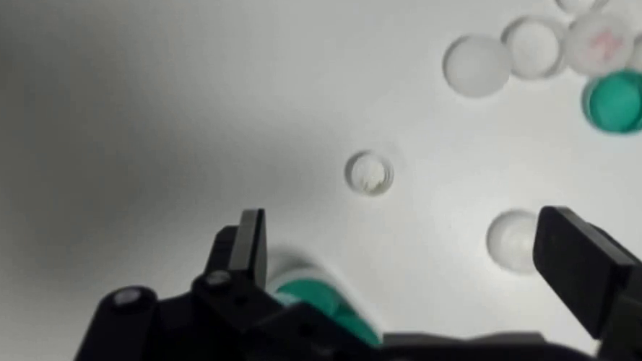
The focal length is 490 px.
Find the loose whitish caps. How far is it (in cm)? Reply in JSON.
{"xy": [476, 66], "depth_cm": 32.3}
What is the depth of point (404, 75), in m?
0.324
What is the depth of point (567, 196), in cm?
32.4
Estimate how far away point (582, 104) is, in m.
0.324
